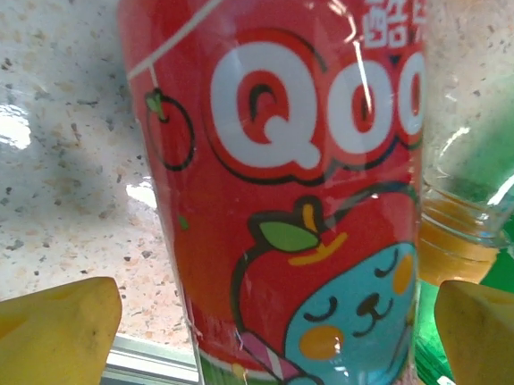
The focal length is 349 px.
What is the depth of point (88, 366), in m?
0.080
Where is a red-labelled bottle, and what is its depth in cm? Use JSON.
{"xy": [281, 179], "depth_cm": 5.3}
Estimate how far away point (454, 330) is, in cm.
8.4
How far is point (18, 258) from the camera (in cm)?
10.6
